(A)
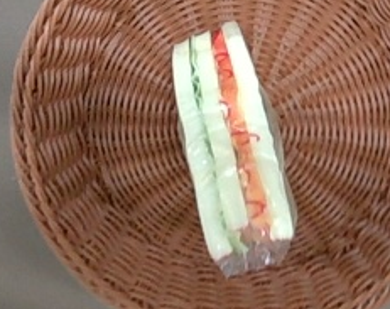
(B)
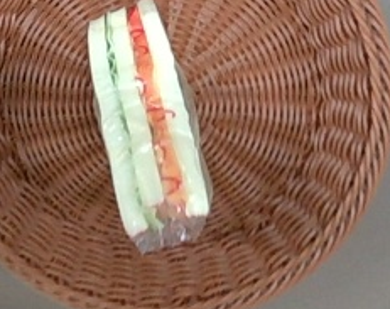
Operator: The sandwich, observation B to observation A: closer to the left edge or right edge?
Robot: Right edge.
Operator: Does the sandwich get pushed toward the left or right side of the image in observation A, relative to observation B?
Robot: Right.
